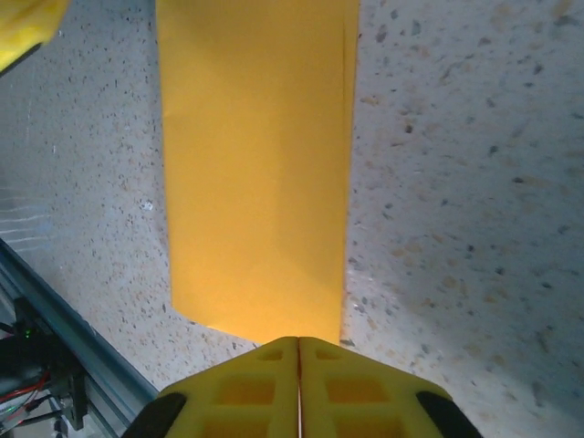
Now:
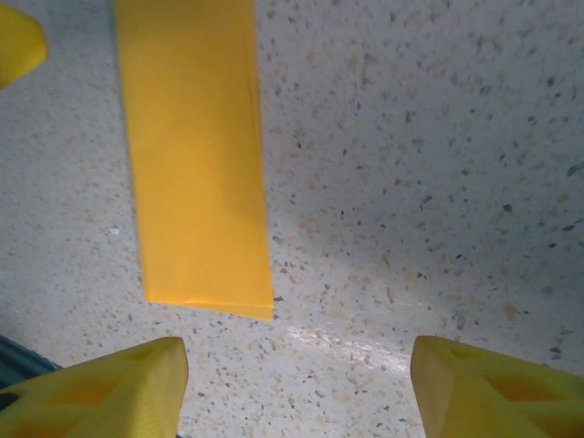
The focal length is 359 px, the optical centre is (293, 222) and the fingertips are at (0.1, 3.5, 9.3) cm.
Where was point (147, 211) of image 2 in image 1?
[177, 196]
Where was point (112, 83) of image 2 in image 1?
[148, 15]
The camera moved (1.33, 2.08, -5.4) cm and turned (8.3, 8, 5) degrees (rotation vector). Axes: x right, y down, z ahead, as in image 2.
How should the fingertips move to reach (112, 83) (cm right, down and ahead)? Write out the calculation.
Same point in image 1: (148, 15)
Lens distortion: small
With the camera's turn undone = (148, 15) rotated by (-8.3, -8, -5) degrees = (83, 83)
Shift in x = 83 - 112 = -29 px
Pixels from centre = 83 - 293 = -210 px
Depth = (focal length · move right - pixels from centre · move ahead) / shift = (359 · 1.33 - (-210) · (-5.4)) / (-29) = (477.47 - 1134) / (-29) = -656.53 / (-29) = 22.6 cm
Right of the camera ≈ -11.6 cm
Down from the camera ≈ -8.8 cm
From the fingertips = (right, down, depth) - fingertips = (-11.6, -8.8, 22.6) - (0.1, 3.5, 9.3) = (-11.7, -12.3, 13.3) cm
Between the fingers? no
